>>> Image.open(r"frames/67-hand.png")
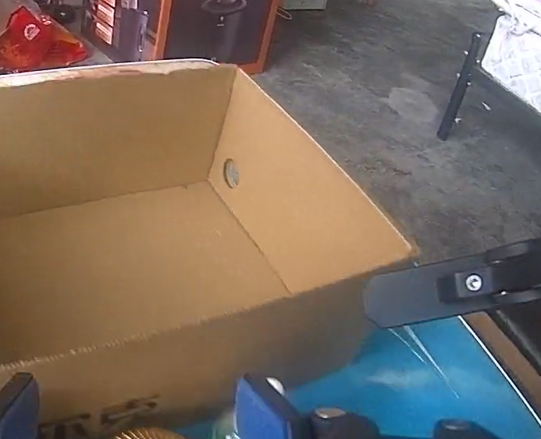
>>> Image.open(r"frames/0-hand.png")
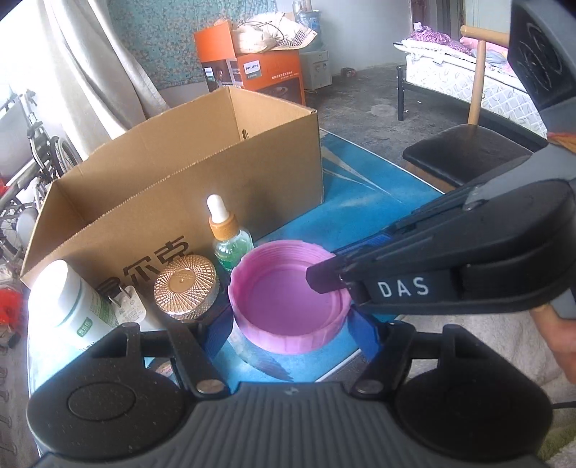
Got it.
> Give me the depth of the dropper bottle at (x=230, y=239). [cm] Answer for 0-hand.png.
20.2
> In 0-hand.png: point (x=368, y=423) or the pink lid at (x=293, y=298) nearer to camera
point (x=368, y=423)
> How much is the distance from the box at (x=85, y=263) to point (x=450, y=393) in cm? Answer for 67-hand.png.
29.1
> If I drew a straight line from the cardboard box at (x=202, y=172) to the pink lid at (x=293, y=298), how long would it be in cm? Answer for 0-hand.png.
12.4
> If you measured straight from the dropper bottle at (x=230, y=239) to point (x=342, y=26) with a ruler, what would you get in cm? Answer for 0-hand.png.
292.0
